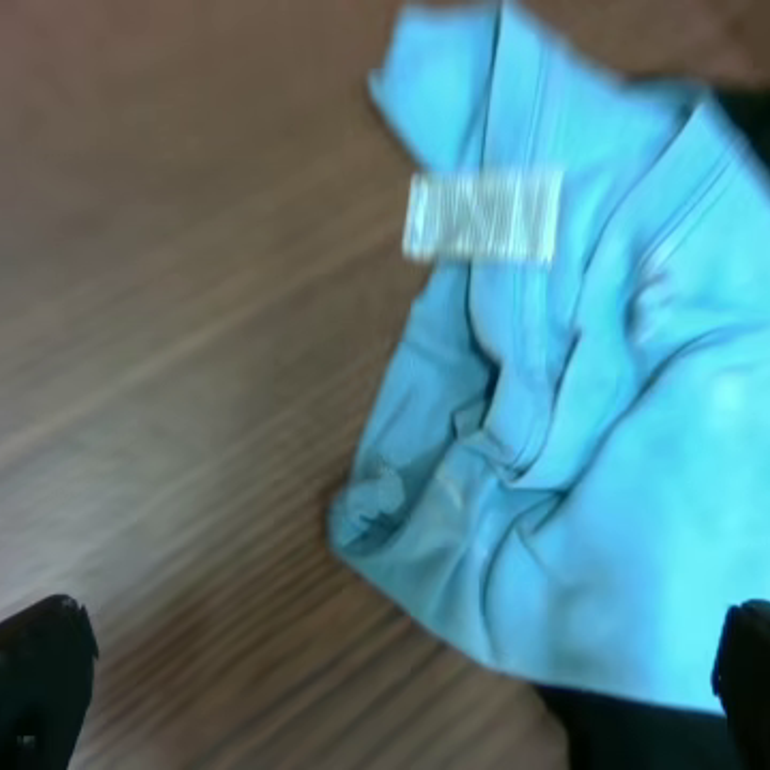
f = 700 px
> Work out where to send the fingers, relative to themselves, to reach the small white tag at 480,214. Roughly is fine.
2 centimeters right, then 3 centimeters up, then 14 centimeters forward
